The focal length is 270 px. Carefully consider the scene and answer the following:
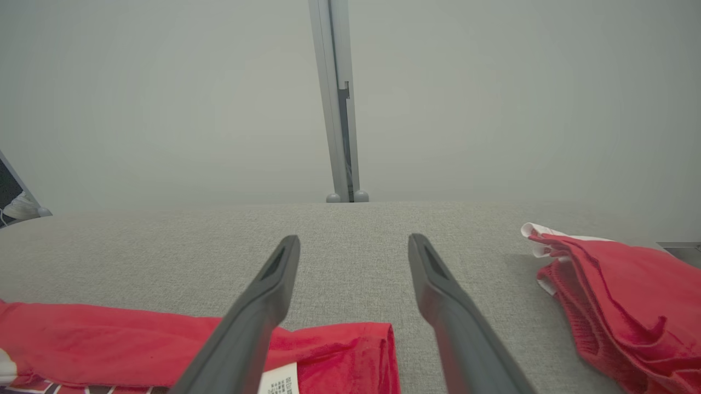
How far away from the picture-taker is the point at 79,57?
59.1 cm

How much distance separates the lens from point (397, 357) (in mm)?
190

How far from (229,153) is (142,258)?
43.6 centimetres

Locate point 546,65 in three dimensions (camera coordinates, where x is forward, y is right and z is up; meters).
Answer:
(0.523, 0.391, 0.306)

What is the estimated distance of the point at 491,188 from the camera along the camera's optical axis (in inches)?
26.41

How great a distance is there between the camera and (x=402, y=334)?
20.5 centimetres

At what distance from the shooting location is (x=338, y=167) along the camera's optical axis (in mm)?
687

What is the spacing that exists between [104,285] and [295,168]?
479 mm

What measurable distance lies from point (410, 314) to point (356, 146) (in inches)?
20.03

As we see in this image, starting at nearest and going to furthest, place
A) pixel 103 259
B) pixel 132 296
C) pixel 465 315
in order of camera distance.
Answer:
pixel 465 315, pixel 132 296, pixel 103 259

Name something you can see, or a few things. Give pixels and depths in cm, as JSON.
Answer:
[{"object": "grey metal post", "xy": [339, 110], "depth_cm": 62.1}]

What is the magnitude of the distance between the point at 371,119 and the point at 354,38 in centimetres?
16.4

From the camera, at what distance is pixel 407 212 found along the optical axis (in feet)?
1.219

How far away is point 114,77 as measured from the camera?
611 mm

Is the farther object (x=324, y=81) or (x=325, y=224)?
(x=324, y=81)

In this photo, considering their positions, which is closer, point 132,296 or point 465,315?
point 465,315

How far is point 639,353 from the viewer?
0.137m

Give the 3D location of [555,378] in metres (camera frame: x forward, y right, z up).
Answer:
(0.171, 0.135, -0.106)
